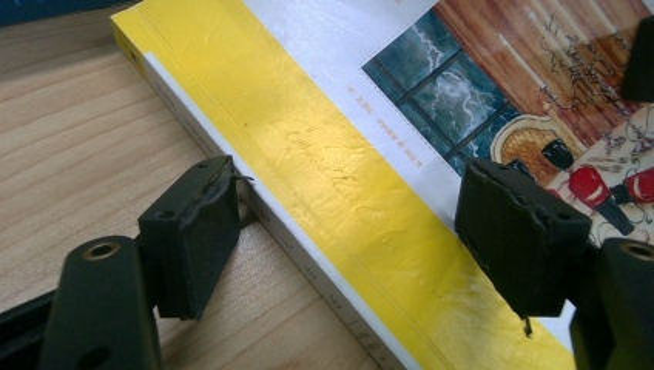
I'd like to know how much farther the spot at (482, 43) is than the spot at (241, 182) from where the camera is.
2.1 cm
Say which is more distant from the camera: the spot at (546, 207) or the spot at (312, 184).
The spot at (312, 184)
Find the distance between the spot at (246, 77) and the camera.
11.2 cm
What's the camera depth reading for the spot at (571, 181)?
11.1 cm
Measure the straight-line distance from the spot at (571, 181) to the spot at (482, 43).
5.7 cm
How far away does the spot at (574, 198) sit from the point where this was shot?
10.9 cm
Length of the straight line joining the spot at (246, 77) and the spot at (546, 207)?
9.3 cm
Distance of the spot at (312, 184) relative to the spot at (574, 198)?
8.6 cm
